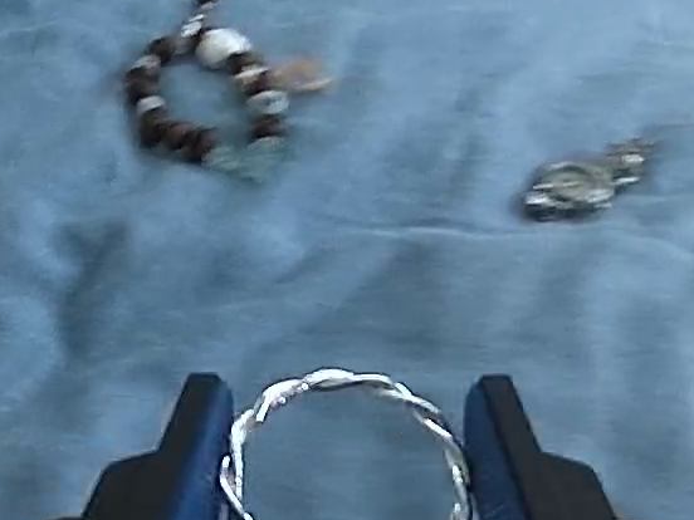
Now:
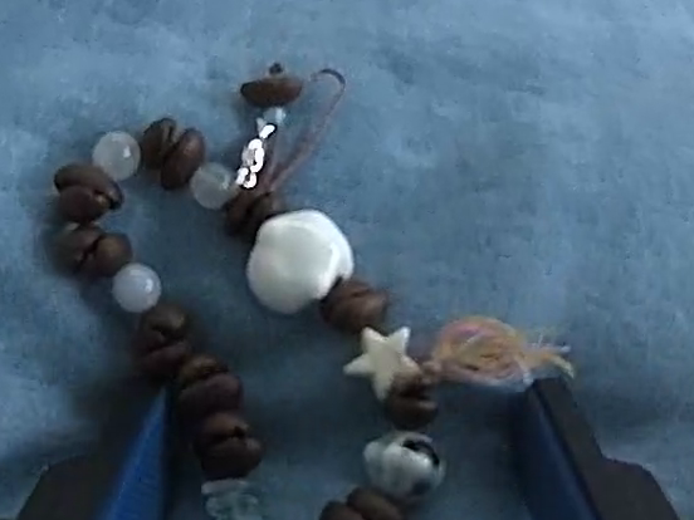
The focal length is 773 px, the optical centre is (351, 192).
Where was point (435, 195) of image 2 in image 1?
[282, 35]
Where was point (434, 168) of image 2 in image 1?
[284, 27]
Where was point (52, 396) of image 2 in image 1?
[110, 82]
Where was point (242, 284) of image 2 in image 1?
[192, 55]
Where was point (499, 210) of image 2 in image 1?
[311, 42]
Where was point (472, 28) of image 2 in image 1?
out of view
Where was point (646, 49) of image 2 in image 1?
out of view
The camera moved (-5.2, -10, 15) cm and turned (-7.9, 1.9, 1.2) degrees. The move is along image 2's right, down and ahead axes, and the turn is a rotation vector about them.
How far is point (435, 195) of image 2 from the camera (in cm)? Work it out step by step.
In image 1: (282, 35)
Lens distortion: small
Corrected for the turn = (282, 35) rotated by (7.9, -1.9, -1.2) degrees = (248, -79)
Parallax in y = -79 − 195 = -274 px
Pixels from centre = -79 − 192 = -271 px
Depth = (focal length × move down − pixels from centre × move ahead) ÷ parallax = (773 × (-10) − (-271) × 15) ÷ (-274) = (-7730 − (-4065)) ÷ (-274) = -3665 ÷ (-274) = 13.4 cm
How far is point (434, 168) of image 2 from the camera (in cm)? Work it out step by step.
In image 1: (284, 27)
Lens distortion: small
Corrected for the turn = (284, 27) rotated by (7.9, -1.9, -1.2) degrees = (250, -88)
Parallax in y = -88 − 168 = -256 px
Pixels from centre = -88 − 192 = -280 px
Depth = (focal length × move down − pixels from centre × move ahead) ÷ parallax = (773 × (-10) − (-280) × 15) ÷ (-256) = (-7730 − (-4200)) ÷ (-256) = -3530 ÷ (-256) = 13.8 cm
